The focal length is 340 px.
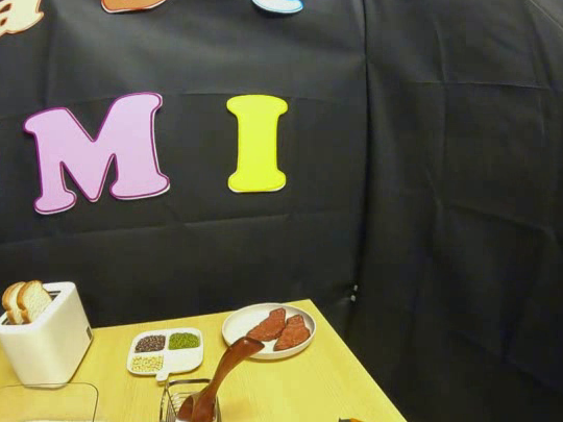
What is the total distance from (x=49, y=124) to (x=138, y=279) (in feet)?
1.77

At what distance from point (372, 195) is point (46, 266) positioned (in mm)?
960

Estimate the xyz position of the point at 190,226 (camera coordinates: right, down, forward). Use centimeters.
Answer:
(-23.5, 4.2, 84.6)

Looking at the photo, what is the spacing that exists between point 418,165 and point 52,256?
1012 mm

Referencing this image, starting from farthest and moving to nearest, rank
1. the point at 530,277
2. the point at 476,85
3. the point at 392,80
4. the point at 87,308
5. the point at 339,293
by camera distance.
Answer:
1. the point at 339,293
2. the point at 392,80
3. the point at 87,308
4. the point at 476,85
5. the point at 530,277

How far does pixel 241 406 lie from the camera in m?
0.44

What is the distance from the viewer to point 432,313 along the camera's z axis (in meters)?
0.81

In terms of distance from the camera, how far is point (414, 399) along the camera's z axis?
80.6cm

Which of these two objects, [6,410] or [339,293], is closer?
[6,410]

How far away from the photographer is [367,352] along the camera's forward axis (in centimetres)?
100.0

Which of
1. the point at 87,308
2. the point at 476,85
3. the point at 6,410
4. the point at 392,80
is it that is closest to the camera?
the point at 6,410

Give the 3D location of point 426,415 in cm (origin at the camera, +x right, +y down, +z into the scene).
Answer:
(46.4, 65.5, 75.4)

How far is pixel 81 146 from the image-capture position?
72.0cm

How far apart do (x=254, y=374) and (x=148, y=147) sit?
643mm

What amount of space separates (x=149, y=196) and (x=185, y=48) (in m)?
0.47

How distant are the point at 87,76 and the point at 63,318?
2.220 ft

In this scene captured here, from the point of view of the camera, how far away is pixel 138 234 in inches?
31.53

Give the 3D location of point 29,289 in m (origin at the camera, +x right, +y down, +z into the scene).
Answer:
(-0.477, 0.142, 0.487)

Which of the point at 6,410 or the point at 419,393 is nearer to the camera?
the point at 6,410

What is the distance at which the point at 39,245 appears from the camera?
2.320ft

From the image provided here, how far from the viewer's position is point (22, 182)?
26.55 inches

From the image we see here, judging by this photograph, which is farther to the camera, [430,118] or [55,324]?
[430,118]

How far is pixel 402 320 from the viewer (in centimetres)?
88.9
